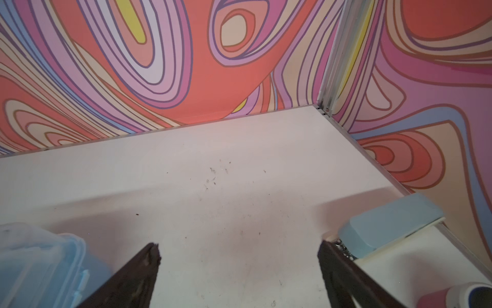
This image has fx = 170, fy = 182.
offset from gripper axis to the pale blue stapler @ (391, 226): right: 17.6 cm, down: 6.7 cm
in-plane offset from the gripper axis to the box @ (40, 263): left: 17.7 cm, down: 6.7 cm
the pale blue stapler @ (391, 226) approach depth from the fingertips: 7.4 cm
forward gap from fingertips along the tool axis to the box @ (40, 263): 3.8 cm
